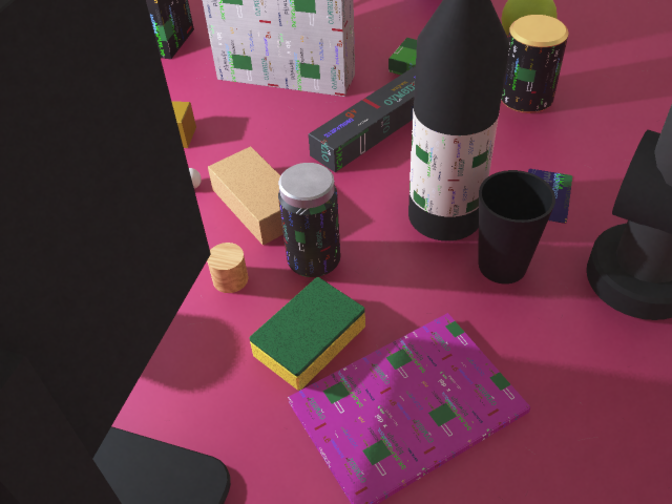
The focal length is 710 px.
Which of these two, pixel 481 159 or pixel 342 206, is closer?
pixel 481 159

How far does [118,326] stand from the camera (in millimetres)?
550

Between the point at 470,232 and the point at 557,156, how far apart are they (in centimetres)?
18.4

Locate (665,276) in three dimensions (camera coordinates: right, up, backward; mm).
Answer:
(333, -25, -723)

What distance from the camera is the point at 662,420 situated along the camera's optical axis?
0.666m

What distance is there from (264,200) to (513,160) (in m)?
0.329

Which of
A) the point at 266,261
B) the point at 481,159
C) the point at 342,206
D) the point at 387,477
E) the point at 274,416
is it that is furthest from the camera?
the point at 342,206

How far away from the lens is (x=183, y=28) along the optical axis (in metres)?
1.120

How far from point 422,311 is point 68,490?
0.404 meters

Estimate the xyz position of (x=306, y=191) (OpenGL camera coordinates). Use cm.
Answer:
(-3.0, 6.0, -71.2)

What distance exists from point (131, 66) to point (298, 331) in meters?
0.317

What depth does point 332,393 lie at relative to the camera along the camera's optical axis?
0.689 metres

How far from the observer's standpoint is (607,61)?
1.053 metres

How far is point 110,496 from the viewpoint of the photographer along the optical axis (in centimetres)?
53.9

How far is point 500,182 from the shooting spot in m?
0.749

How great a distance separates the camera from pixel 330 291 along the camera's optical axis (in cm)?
74.3

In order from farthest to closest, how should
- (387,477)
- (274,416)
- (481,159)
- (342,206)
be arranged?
(342,206) → (481,159) → (274,416) → (387,477)

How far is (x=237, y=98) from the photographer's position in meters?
1.029

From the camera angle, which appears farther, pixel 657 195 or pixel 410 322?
pixel 410 322

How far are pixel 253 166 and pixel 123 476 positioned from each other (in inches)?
15.37

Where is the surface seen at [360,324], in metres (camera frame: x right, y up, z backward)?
(0.025, -0.075, -0.737)

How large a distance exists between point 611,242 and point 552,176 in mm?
149

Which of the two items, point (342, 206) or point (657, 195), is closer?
point (657, 195)
